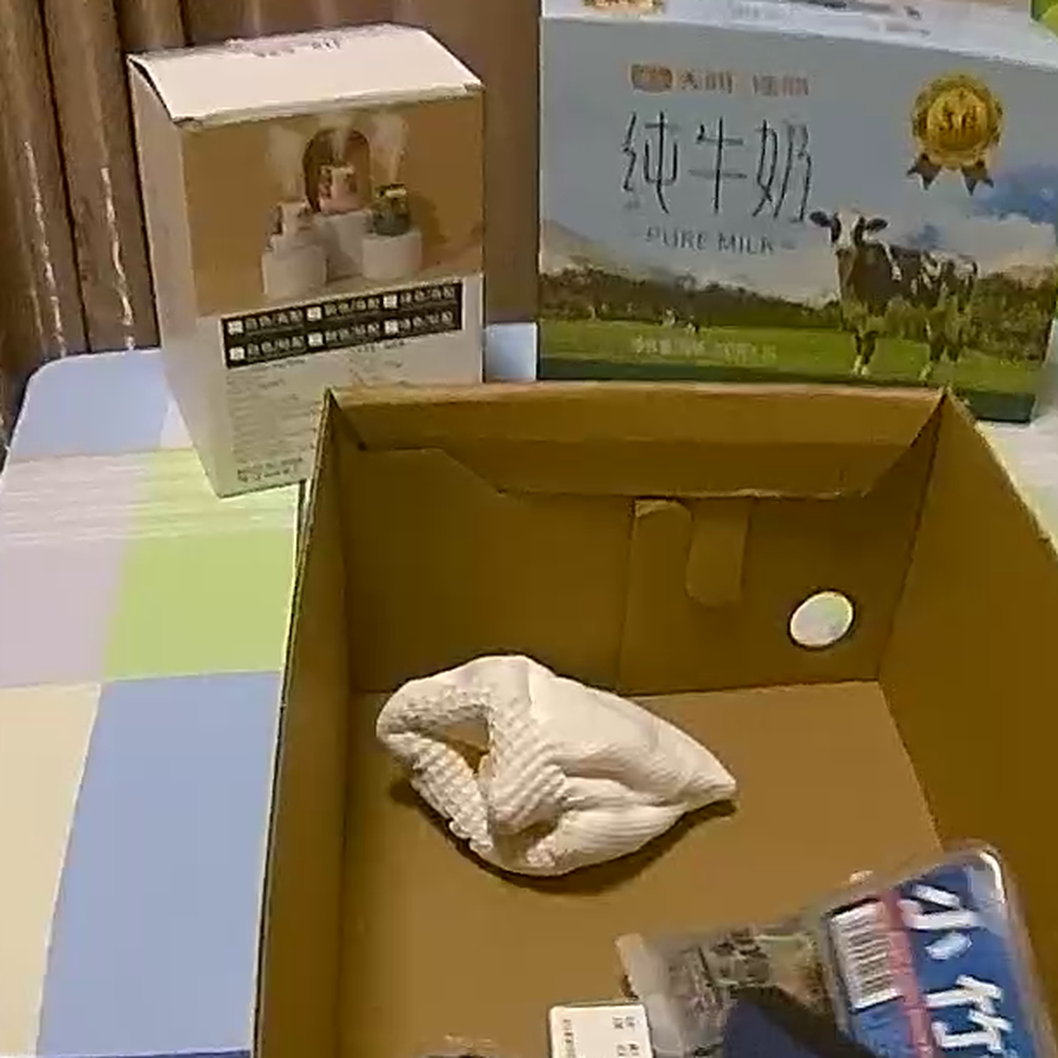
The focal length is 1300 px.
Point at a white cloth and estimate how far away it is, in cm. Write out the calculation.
Position in the image: (554, 769)
Edge pixels: (382, 708), (672, 833)
Size in the image = √((672 − 382)² + (833 − 708)²) = 316 px
Real size ≈ 10.2 cm
Depth = focal length × real size / size in the image = 1300 × 10.2 / 316 = 42.0 cm
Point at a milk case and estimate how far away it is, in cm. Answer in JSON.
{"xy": [807, 186], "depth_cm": 55.8}
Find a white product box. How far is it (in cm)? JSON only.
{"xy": [314, 247], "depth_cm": 52.7}
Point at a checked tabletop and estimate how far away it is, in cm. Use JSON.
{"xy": [113, 698], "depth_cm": 49.6}
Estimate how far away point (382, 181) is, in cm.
51.6
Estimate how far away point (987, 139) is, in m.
0.525
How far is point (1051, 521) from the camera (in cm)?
55.8
